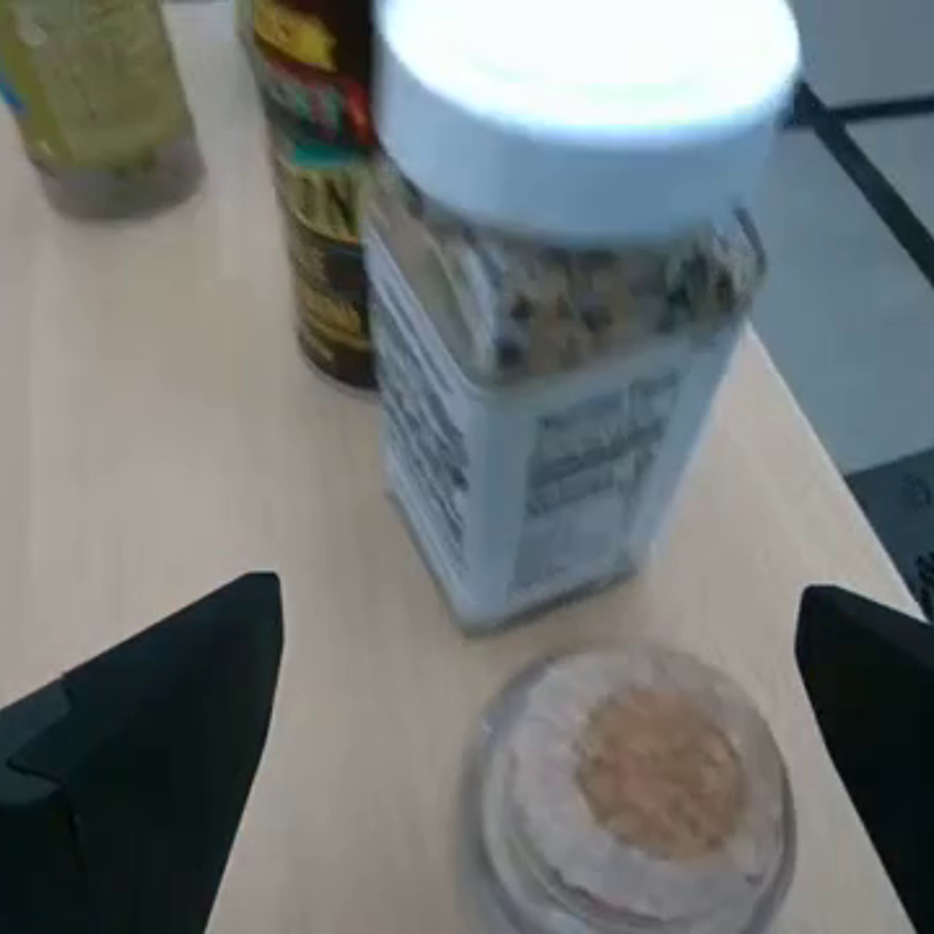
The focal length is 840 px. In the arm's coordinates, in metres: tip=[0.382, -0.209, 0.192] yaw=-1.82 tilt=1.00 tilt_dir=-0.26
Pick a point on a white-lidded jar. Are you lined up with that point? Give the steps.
White-lidded jar: at (569, 310)
Spot straight below the gripper: (519, 749)
Error right in the image: about 0.000 m
Error up in the image: about 0.022 m
Image right, in the arm's axes = (cos(yaw), sin(yaw)) = (cos(-1.82), sin(-1.82)) = (-0.247, -0.969)
Image up, in the arm's axes = (-sin(yaw), cos(yaw)) = (0.969, -0.247)
Move = error right * image right + error up * image up = 0.000 * (-0.247, -0.969) + 0.022 * (0.969, -0.247) = (0.021, -0.005) m
Target = tip + move = (0.382, -0.209) + (0.021, -0.005) = (0.403, -0.214) m
Distance to move = sqrt(0.021^2 + (-0.005)^2) = 0.022 m
Lined up (within 0.02 m)? 0.022 >= 0.02, so no
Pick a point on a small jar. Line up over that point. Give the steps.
Small jar: at (631, 774)
Spot straight below the gripper: (519, 749)
Error right in the image: about 0.007 m
Error up in the image: about -0.023 m
Image right, in the arm's axes = (cos(yaw), sin(yaw)) = (cos(-1.82), sin(-1.82)) = (-0.247, -0.969)
Image up, in the arm's axes = (-sin(yaw), cos(yaw)) = (0.969, -0.247)
Move = error right * image right + error up * image up = 0.007 * (-0.247, -0.969) + (-0.023) * (0.969, -0.247) = (-0.024, -0.001) m
Target = tip + move = (0.382, -0.209) + (-0.024, -0.001) = (0.358, -0.210) m
Distance to move = sqrt((-0.024)^2 + (-0.001)^2) = 0.024 m
Lined up before moving (within 0.02 m)? 0.024 >= 0.02, so no
